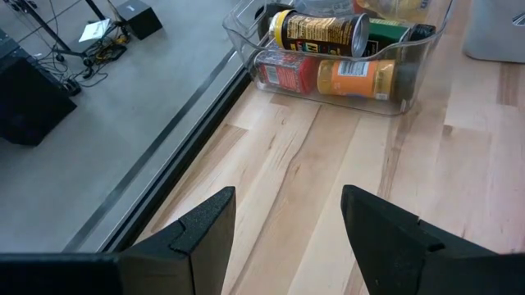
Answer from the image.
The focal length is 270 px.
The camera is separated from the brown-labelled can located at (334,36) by 30.2 cm.
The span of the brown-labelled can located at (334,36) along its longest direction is 12.3 cm.
